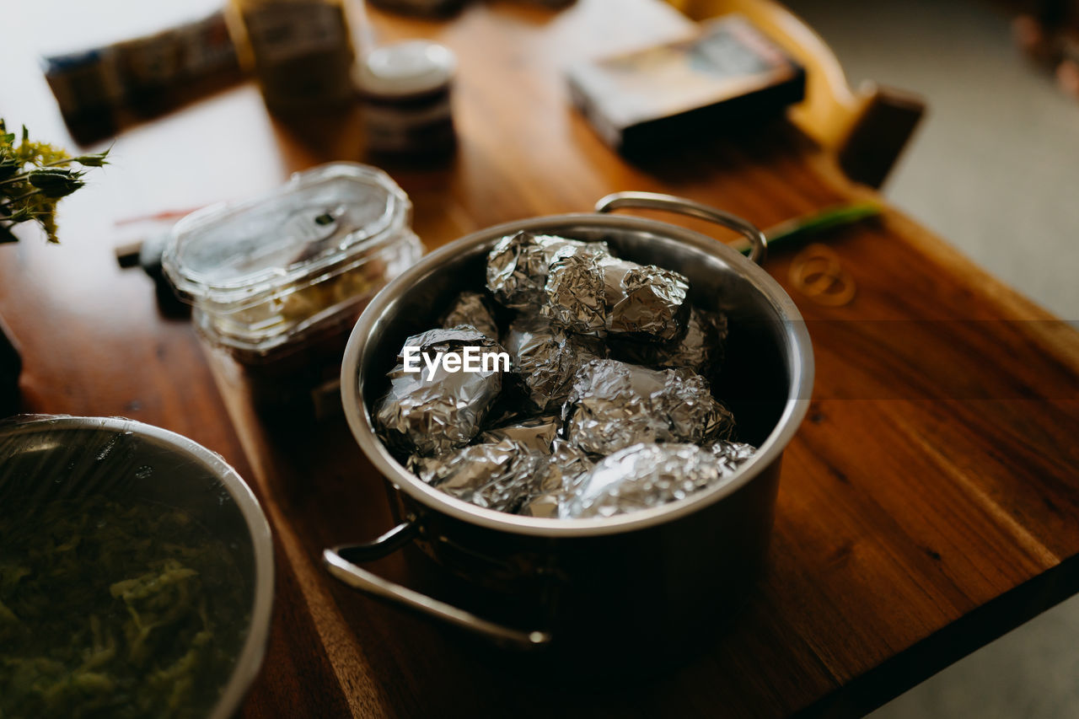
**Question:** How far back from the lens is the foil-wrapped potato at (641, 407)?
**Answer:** 19.7 inches

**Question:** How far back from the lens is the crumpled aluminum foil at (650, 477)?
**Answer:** 17.6 inches

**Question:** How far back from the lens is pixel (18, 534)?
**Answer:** 19.7 inches

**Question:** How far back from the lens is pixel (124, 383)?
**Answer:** 26.7 inches

